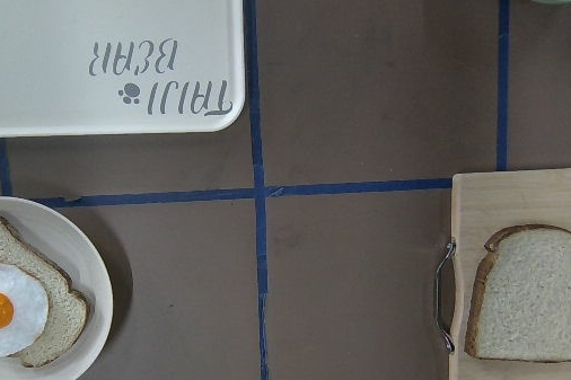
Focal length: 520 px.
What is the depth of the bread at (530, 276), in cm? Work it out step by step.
Physical size ≈ 13.4 cm
Edges: (520, 360), (537, 225)
Apparent size = √((537 - 520)² + (360 - 225)²) = 136 px
Distance from the camera = focal length · physical size / apparent size = 520 · 13.4 / 136 = 51.2 cm
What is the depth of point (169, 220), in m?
0.51
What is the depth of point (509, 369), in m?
0.53
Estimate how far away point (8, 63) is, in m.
0.49
